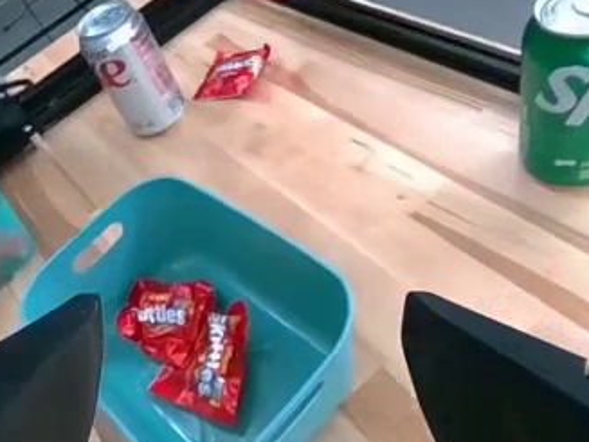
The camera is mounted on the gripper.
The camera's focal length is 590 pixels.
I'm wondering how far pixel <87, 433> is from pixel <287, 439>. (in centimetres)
23.3 centimetres
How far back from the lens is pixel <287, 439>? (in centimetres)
30.9 centimetres
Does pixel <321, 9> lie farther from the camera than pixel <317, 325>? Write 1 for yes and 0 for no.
1
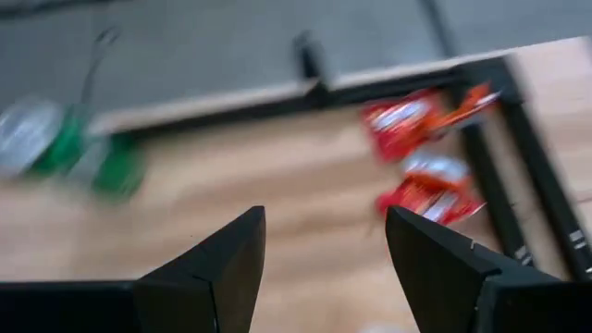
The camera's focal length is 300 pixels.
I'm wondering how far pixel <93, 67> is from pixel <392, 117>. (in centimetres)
165.2 centimetres
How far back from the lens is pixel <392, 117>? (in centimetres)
34.1 centimetres
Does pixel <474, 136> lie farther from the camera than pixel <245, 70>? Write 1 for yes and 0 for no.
0
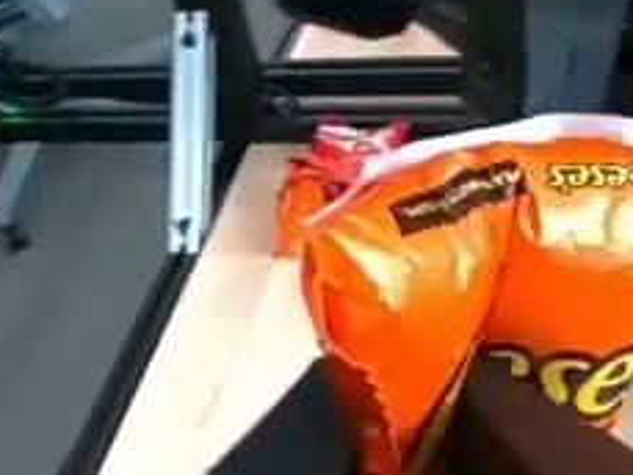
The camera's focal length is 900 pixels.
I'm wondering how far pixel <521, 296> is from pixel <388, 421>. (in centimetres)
2.3 centimetres
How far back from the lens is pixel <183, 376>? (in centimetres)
50.2 centimetres
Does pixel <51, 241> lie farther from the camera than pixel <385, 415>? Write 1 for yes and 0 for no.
1
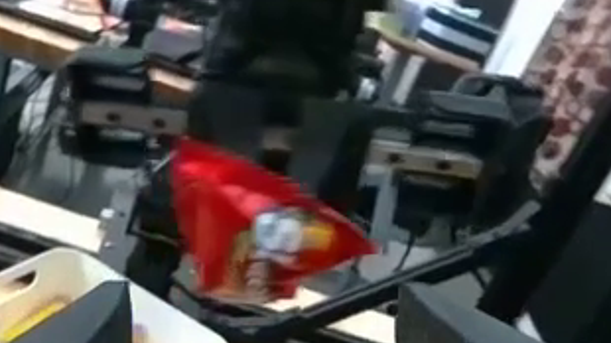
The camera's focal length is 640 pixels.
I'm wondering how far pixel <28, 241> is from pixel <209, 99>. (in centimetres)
50.8 centimetres
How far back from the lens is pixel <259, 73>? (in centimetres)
26.9 centimetres
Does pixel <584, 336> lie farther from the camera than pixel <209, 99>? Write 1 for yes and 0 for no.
1
